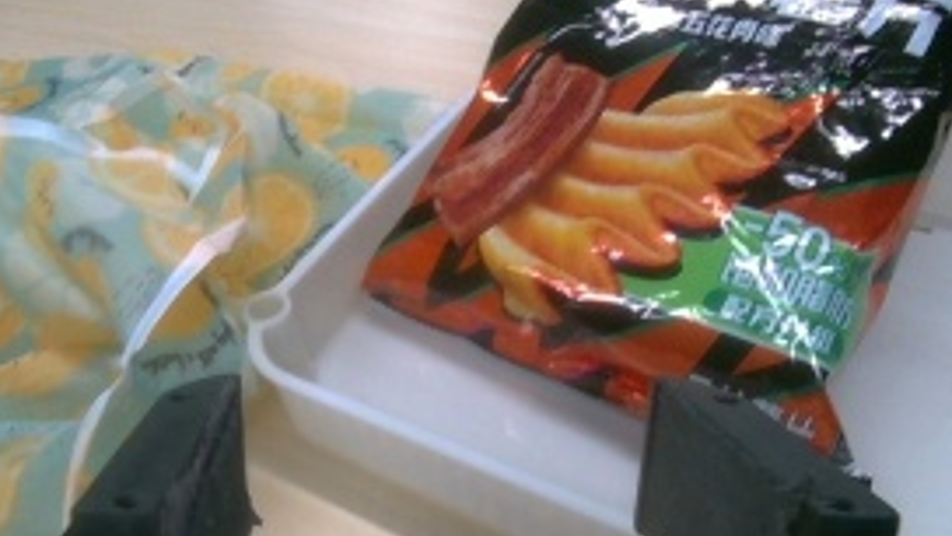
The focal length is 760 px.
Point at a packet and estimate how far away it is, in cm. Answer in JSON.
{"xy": [656, 225], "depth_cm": 21.7}
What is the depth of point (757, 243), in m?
0.204
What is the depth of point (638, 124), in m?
0.226
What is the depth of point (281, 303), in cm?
25.6
